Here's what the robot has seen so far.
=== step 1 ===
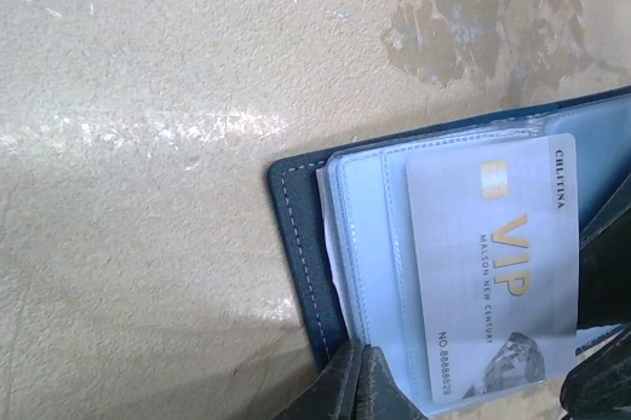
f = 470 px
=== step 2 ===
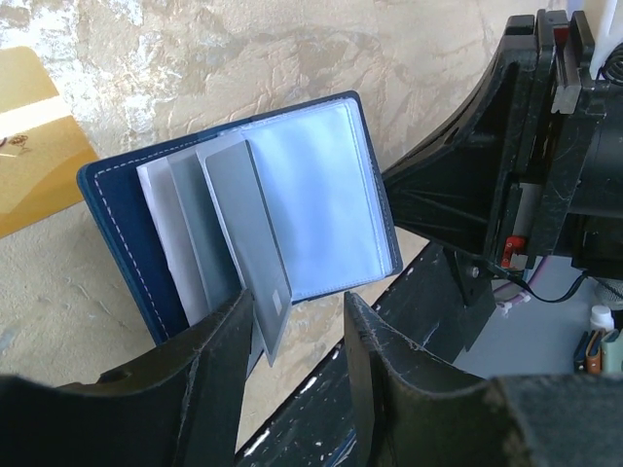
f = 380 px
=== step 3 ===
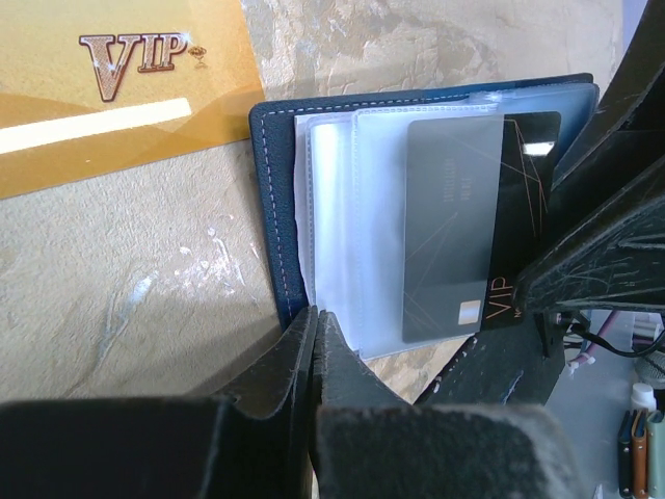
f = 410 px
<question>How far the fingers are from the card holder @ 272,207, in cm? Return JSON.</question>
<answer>{"estimate_cm": 4.5}</answer>
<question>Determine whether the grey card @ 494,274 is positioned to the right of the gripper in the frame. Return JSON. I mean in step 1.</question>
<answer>{"estimate": true}</answer>
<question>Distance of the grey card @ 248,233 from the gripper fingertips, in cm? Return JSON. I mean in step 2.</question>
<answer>{"estimate_cm": 3.5}</answer>
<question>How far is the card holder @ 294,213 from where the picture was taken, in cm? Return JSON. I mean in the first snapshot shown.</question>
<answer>{"estimate_cm": 13.1}</answer>
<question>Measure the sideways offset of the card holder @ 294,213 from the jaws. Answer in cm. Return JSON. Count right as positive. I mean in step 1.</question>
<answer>{"right_cm": -1.7}</answer>
